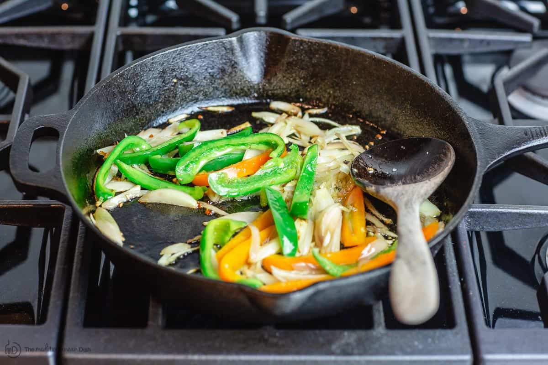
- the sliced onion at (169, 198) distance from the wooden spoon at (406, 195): 188 millimeters
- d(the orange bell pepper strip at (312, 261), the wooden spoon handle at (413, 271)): 94 millimeters
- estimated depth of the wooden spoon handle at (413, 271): 522 millimeters
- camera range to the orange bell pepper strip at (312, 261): 594 millimeters
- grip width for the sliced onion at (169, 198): 12 millimeters
